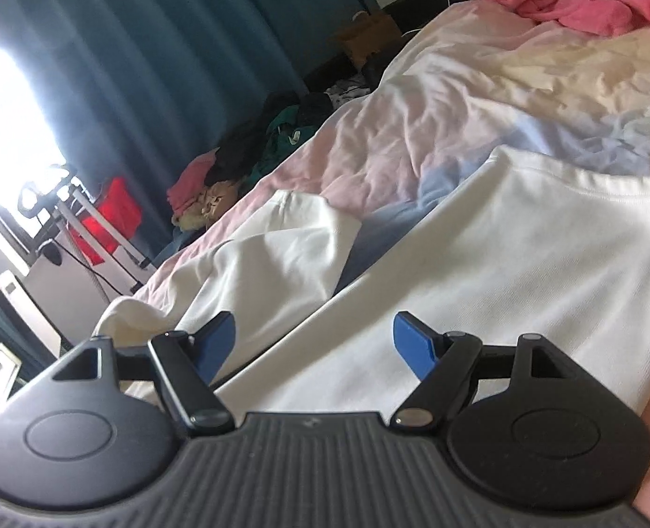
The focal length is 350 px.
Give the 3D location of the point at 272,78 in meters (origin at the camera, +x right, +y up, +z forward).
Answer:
(-0.267, 0.939, 1.589)

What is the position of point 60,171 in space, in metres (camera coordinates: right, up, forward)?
(-1.103, 0.364, 1.114)

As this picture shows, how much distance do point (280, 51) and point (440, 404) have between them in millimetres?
1848

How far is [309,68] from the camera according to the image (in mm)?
1653

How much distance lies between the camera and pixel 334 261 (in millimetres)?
315

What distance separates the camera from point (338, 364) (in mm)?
275

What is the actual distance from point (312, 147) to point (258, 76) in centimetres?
128.2

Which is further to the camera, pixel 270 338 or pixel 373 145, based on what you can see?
pixel 373 145

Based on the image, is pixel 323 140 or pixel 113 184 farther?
pixel 113 184

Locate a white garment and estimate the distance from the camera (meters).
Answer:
(519, 244), 0.246 meters

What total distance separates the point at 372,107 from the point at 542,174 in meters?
0.372

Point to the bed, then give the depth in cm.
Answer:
(425, 99), 50.5 cm

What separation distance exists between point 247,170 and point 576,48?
3.941 feet

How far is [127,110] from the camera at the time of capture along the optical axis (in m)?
1.344

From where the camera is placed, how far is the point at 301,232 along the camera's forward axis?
1.147 ft

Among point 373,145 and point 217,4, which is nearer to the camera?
point 373,145

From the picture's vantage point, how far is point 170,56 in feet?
4.396

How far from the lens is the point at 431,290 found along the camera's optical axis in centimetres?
27.1

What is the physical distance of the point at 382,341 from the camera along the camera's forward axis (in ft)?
0.872
